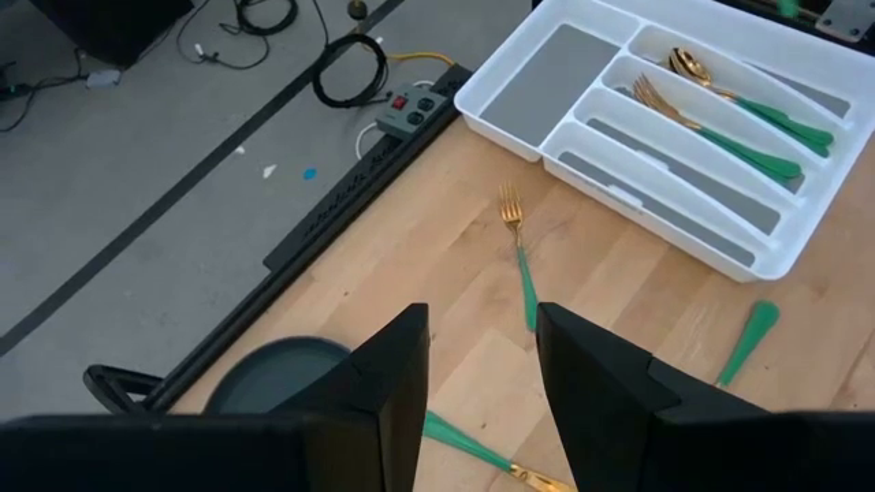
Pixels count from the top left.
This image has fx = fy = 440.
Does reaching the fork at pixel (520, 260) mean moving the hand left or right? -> right
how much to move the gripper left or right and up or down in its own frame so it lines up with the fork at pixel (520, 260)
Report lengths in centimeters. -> right by 7.6 and down by 12.1
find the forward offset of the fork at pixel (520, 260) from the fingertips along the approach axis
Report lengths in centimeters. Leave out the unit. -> 35.8
